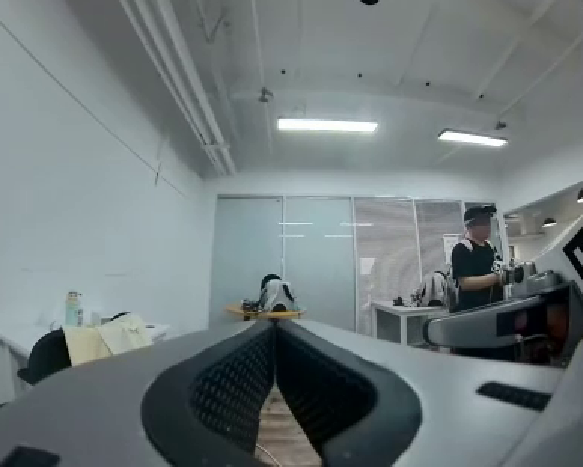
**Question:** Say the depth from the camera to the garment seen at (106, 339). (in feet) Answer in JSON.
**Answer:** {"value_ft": 1.2}

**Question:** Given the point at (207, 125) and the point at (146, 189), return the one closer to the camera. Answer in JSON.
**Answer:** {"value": "point at (146, 189)"}

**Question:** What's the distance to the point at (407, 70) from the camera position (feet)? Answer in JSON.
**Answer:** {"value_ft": 8.2}

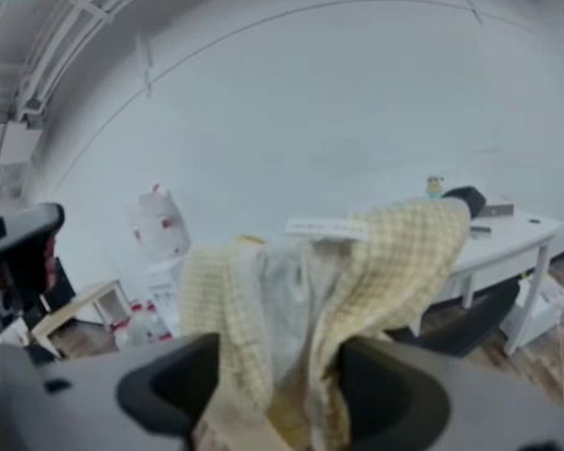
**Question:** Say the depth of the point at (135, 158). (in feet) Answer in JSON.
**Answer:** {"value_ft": 3.8}

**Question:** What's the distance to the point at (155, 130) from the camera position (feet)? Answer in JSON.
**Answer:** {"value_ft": 3.6}

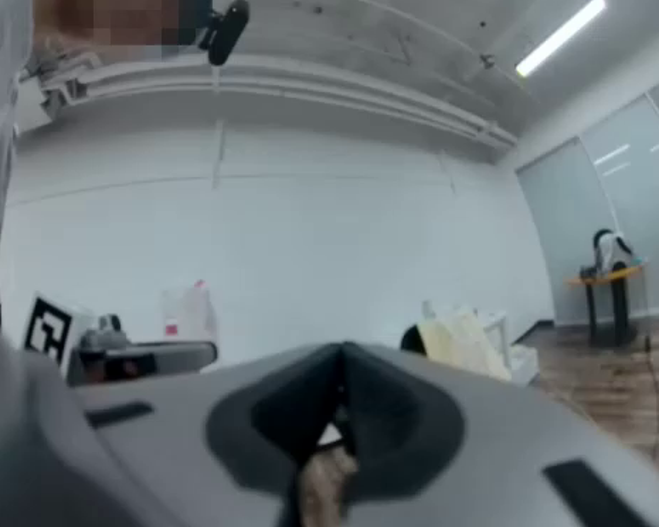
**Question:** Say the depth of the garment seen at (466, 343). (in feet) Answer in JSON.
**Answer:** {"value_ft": 2.0}

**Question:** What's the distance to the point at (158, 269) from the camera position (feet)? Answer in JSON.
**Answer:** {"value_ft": 4.1}

